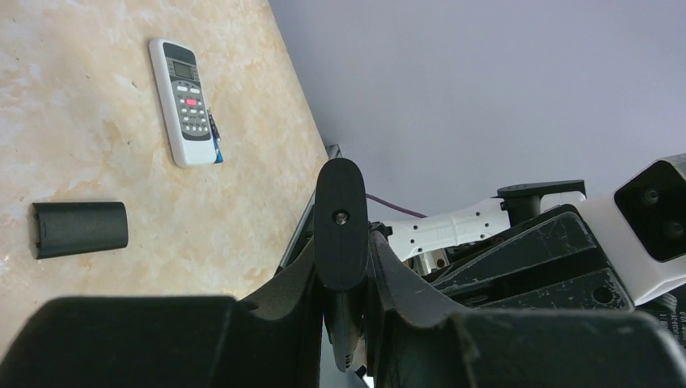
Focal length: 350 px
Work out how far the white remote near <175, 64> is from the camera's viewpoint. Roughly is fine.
14 inches
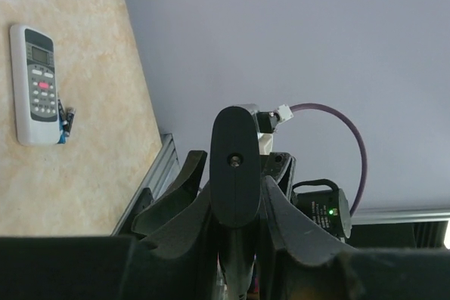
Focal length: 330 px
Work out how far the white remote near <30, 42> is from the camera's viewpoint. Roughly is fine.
14 inches
